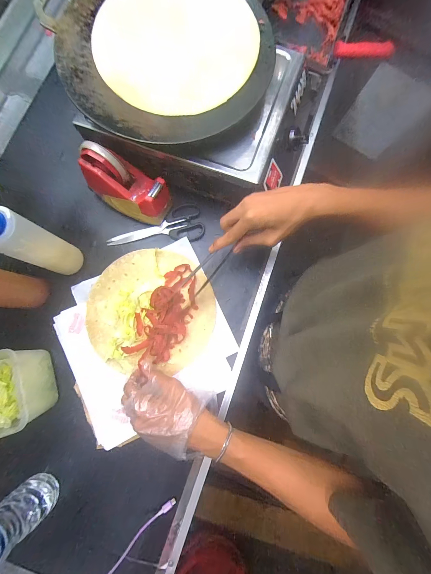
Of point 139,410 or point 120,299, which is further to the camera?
point 120,299

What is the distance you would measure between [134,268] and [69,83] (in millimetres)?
303

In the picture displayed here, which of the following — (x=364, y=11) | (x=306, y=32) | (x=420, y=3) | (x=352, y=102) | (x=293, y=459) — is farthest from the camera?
(x=352, y=102)

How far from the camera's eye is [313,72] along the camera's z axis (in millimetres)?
467

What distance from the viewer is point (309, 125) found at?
1.815 feet

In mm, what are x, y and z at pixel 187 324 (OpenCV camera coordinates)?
(-55, 73, 471)

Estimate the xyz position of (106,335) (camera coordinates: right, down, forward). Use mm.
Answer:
(-210, 94, 466)

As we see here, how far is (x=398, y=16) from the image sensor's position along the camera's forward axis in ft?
2.223

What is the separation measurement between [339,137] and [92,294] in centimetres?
116.1

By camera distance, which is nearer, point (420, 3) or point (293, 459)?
point (293, 459)

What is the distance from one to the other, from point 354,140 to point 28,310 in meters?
1.313

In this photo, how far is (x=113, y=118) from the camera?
364 mm

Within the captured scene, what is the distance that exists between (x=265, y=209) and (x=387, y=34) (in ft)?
2.789

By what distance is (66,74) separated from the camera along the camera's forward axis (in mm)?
366

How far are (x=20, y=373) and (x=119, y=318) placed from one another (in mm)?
170

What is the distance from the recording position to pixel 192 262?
49.4cm

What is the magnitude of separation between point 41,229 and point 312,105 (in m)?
0.591

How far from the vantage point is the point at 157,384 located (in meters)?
0.376

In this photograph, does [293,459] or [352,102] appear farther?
[352,102]

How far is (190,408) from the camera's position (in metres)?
0.355

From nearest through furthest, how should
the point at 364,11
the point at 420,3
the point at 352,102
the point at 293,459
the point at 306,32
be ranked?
1. the point at 293,459
2. the point at 306,32
3. the point at 364,11
4. the point at 420,3
5. the point at 352,102

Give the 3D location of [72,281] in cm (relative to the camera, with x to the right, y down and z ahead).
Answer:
(-29.1, -1.2, 49.1)

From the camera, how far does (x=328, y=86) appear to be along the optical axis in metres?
0.501
